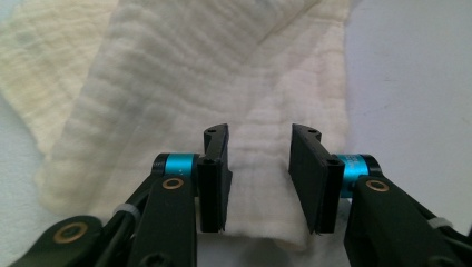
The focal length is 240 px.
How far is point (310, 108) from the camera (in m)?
0.117
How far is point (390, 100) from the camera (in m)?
0.133
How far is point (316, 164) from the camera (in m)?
0.073
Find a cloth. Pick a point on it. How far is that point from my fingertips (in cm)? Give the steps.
Where the fingertips would meet: pixel (256, 149), depth ≈ 11.4 cm
Cloth: pixel (200, 63), depth ≈ 11.4 cm
Ahead = object depth - fingertip depth = 11.4 - 11.4 = 0.0 cm
Right of the fingertips ≈ -2.6 cm
Down from the fingertips ≈ -4.0 cm
Distance = √(ahead² + right² + down²) = √(0.0² + (-2.6)² + (-4.0)²) = 4.8 cm
